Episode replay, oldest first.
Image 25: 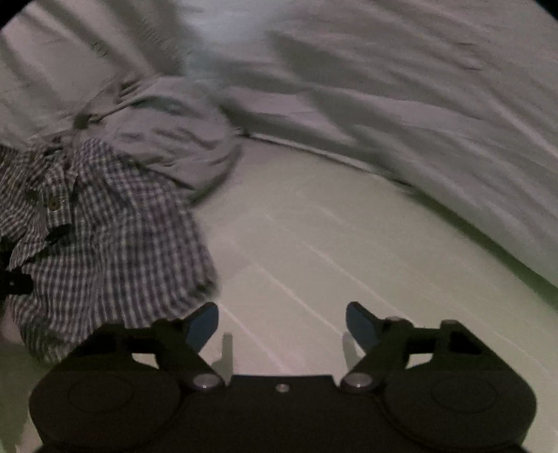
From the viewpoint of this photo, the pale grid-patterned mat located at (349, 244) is 24 cm away.
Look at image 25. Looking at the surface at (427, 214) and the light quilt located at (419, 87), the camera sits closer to the light quilt located at (419, 87).
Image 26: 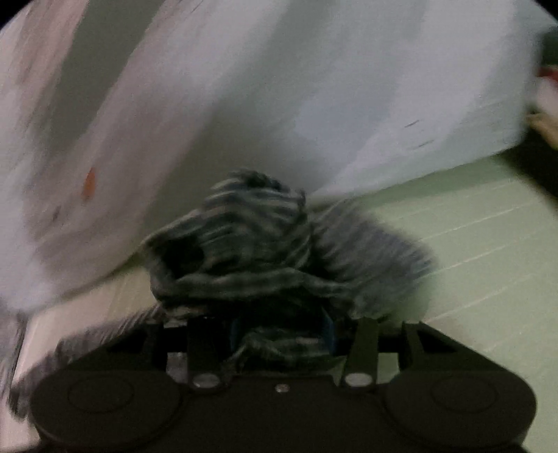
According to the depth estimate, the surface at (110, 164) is 26 cm from the camera.
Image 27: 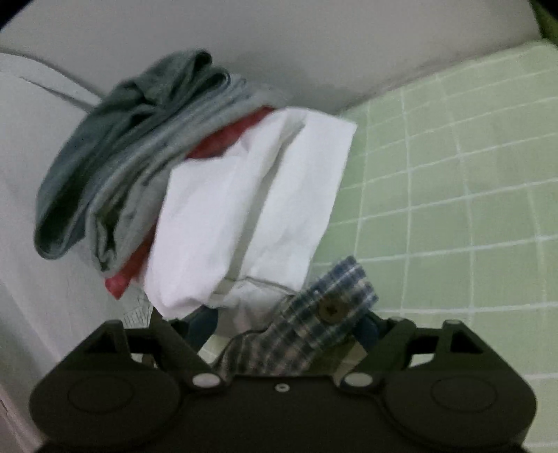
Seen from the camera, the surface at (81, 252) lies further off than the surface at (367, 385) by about 26 cm.
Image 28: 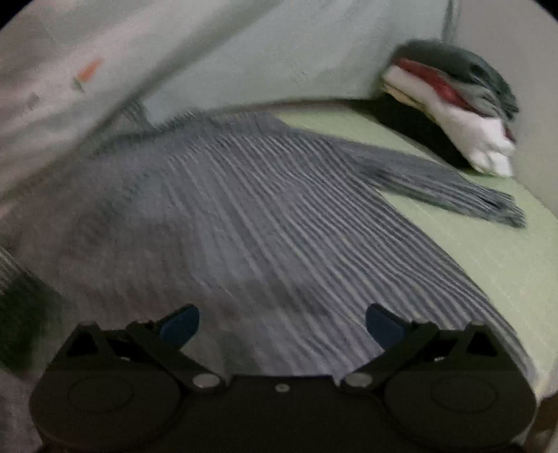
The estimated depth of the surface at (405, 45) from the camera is 42 cm.
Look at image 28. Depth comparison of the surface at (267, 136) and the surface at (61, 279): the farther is the surface at (267, 136).
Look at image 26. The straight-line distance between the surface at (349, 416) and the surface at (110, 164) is 35 cm.
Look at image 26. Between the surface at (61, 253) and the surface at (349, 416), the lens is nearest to the surface at (349, 416).
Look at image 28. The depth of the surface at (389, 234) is 24 cm.
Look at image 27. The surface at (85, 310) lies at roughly 30 cm from the camera.
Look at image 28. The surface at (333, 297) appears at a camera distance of 18 cm.
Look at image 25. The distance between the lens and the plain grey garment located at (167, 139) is 27 cm.
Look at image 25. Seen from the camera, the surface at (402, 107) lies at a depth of 23 cm.
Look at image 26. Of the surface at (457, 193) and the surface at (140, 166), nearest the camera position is the surface at (140, 166).
